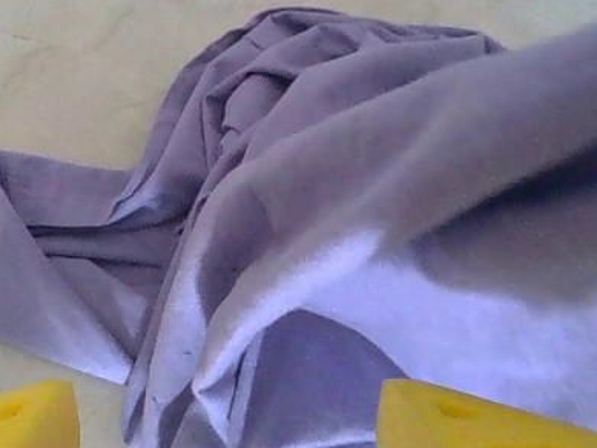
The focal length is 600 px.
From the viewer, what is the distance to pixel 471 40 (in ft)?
1.079

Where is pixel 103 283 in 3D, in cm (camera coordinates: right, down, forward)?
(-8.5, 2.6, 25.8)

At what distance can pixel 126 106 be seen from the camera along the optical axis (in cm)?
32.1

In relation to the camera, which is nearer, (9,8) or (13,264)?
(13,264)

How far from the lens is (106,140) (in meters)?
0.308

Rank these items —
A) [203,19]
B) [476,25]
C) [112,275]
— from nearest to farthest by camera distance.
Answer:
[112,275] → [203,19] → [476,25]

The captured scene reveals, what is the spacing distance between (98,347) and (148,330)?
0.84 inches

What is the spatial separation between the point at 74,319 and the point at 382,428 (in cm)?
18.0

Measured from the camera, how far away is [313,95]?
260mm

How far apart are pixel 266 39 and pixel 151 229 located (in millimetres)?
132

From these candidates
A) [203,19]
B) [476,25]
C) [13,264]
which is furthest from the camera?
[476,25]

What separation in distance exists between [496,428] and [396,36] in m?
0.302

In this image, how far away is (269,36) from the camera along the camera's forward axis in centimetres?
34.1

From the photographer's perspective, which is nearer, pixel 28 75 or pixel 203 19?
pixel 28 75

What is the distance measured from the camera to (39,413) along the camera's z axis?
76 millimetres

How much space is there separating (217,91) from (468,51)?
0.440 feet

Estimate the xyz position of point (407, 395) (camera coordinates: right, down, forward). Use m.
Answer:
(0.015, 0.023, 0.087)

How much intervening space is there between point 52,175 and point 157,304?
79 millimetres

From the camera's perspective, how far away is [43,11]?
0.332m

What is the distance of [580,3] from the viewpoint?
47.6 cm

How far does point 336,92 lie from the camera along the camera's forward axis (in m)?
0.266

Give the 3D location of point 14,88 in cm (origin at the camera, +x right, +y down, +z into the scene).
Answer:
(-15.3, -7.3, 30.5)

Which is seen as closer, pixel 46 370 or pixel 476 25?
pixel 46 370
